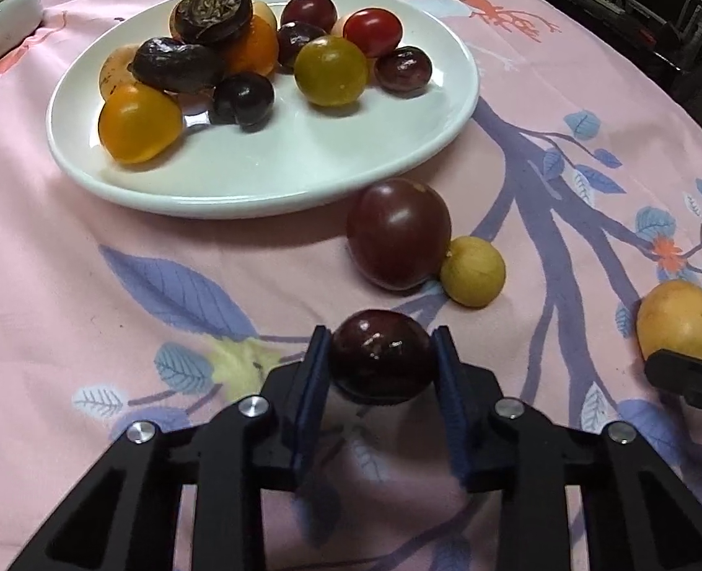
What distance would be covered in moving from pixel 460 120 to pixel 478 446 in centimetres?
13.4

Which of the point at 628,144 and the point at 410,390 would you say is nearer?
the point at 410,390

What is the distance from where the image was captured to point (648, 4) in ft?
2.42

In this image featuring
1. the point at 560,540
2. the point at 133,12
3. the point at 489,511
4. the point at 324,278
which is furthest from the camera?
the point at 133,12

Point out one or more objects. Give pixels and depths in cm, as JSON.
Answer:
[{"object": "small yellow fruit", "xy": [473, 271], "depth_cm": 13.1}, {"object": "big dark red fruit", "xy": [397, 233], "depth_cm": 12.4}, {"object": "dark purple plum", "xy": [381, 357], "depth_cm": 10.4}, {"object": "white oval plate", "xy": [256, 168], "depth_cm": 16.6}]

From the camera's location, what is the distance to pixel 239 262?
0.15 meters

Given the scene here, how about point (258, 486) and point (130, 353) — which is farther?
point (130, 353)

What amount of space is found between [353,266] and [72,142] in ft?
0.50

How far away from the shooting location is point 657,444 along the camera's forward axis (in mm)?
116

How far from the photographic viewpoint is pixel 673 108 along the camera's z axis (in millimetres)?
251

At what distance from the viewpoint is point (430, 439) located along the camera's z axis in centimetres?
11.8

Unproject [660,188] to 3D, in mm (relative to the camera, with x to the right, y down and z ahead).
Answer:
(209, -59, 189)

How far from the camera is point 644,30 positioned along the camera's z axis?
0.62 metres

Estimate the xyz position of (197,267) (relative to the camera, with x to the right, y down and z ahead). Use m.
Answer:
(-0.061, -0.006, 0.143)

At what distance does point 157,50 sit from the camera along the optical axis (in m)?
0.14

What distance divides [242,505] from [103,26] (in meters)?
0.40

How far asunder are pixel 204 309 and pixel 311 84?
12.0cm

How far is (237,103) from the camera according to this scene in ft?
0.54
